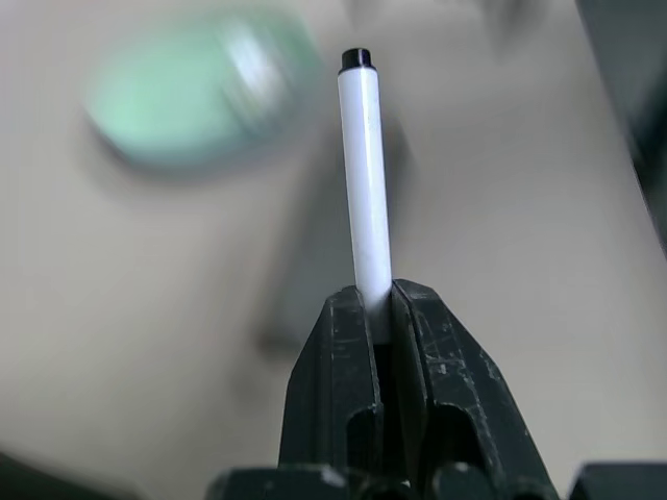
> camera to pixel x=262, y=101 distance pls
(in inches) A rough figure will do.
12 inches
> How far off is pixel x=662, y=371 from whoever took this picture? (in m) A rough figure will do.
0.19 metres
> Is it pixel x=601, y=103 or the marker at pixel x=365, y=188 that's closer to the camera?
The marker at pixel x=365, y=188
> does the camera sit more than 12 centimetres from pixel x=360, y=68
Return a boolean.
False
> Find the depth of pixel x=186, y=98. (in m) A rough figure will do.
0.32 metres
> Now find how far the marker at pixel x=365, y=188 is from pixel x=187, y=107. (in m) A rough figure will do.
0.27 metres
